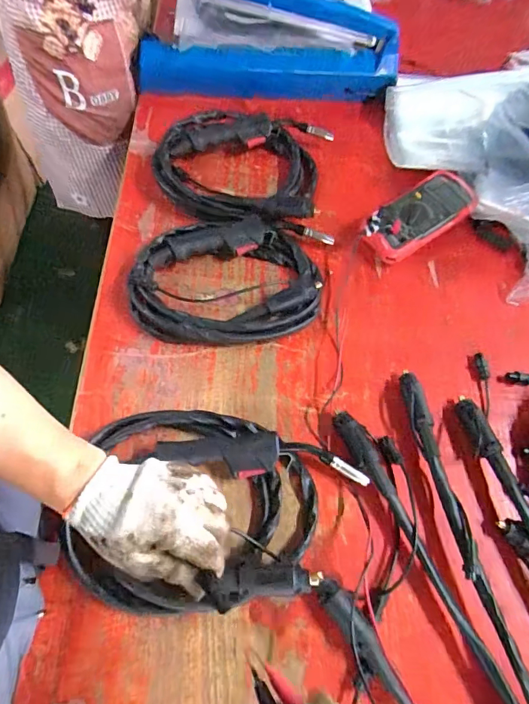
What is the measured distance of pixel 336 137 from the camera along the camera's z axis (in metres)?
0.809

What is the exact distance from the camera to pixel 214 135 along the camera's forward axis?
2.540 ft

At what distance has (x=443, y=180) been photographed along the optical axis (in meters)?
0.723

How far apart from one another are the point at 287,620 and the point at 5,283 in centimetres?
131.9

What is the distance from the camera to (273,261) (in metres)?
0.701

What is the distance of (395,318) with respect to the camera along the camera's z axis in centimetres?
67.3

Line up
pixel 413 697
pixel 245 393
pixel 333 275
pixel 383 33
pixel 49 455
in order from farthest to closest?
pixel 383 33
pixel 333 275
pixel 245 393
pixel 413 697
pixel 49 455

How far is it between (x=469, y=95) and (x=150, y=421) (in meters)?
0.827

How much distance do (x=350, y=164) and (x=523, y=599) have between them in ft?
2.419

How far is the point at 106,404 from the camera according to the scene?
0.592 m

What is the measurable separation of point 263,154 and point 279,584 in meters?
0.708

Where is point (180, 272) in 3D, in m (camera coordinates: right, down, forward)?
(-0.137, -0.130, 0.683)

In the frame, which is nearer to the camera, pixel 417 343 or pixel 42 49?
pixel 417 343

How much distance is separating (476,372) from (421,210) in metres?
0.283

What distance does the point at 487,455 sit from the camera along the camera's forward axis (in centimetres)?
55.9

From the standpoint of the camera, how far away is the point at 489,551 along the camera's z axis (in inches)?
21.63

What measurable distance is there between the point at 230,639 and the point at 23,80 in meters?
0.979

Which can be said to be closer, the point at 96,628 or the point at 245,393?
the point at 96,628

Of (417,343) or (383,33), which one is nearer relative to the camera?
(417,343)

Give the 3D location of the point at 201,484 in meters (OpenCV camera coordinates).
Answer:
(-0.059, 0.125, 0.394)

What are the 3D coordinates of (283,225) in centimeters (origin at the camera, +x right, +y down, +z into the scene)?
(3.2, -21.4, 70.8)

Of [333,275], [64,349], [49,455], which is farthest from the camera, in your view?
[64,349]

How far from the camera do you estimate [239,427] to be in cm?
57.0
